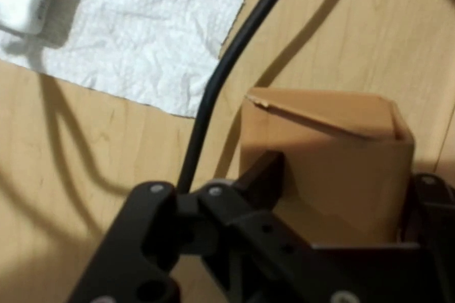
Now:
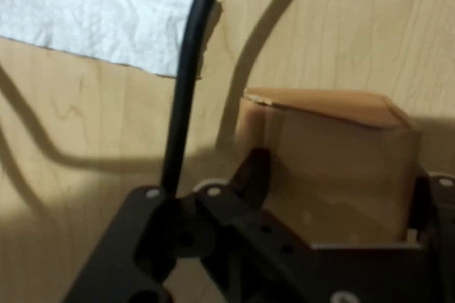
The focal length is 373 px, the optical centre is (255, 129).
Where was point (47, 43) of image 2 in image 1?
[91, 85]
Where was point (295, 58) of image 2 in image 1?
hidden
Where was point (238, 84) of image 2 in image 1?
[231, 125]
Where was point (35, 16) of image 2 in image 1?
[85, 65]
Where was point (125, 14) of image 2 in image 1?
[152, 68]
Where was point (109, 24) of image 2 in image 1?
[139, 74]
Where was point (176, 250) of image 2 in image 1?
on the gripper
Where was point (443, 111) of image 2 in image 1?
hidden
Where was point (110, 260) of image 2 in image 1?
on the gripper
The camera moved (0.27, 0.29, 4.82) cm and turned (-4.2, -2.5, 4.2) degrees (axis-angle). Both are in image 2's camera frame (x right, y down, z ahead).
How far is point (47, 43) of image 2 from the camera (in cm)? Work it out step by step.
In image 1: (91, 85)
Lens distortion: small
With the camera's turn undone = (91, 85) rotated by (4.2, 2.5, -4.2) degrees = (105, 70)
Shift in x = 105 - 47 = 58 px
Pixels from centre = 105 - 255 = -150 px
Depth = (focal length · move right - pixels from centre · move ahead) / shift = (373 · 0.27 - (-150) · 4.82) / 58 = (100.71 - (-723)) / 58 = 823.71 / 58 = 14.2 cm
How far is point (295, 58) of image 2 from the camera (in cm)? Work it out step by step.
In image 1: hidden, so can't triangulate
Depth ≈ 16.7 cm
